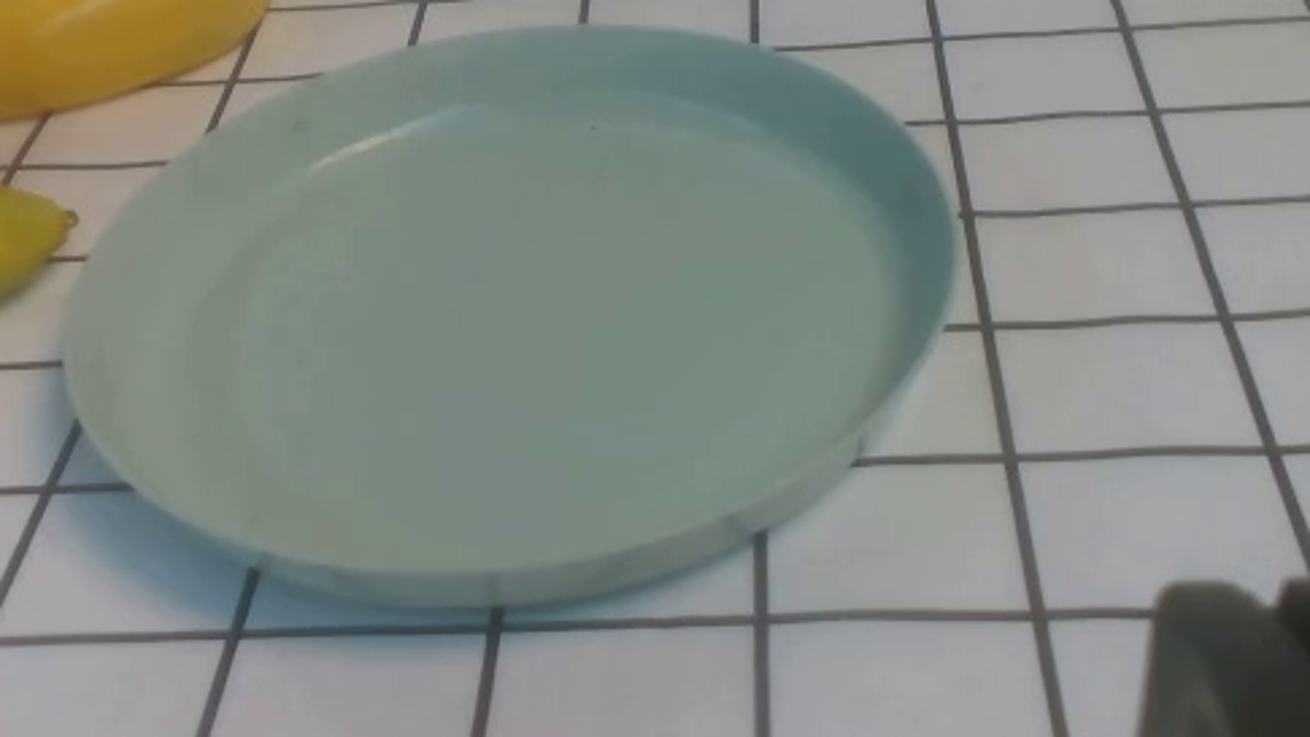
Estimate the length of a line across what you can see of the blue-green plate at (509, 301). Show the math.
Physical span ≈ 18.8 cm
Opposite edges: (66, 317), (946, 317)
Span in the image = 946 - 66 = 880 px
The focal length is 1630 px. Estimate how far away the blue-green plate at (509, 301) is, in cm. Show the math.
Distance = focal length · physical span / span in the image = 1630 · 18.8 / 880 = 34.8 cm
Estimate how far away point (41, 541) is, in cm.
33.2
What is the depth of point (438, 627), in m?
0.30
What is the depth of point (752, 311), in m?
0.36
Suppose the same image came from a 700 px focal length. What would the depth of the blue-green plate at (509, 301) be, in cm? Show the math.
Distance = focal length · physical span / span in the image = 700 · 18.8 / 880 = 15.0 cm
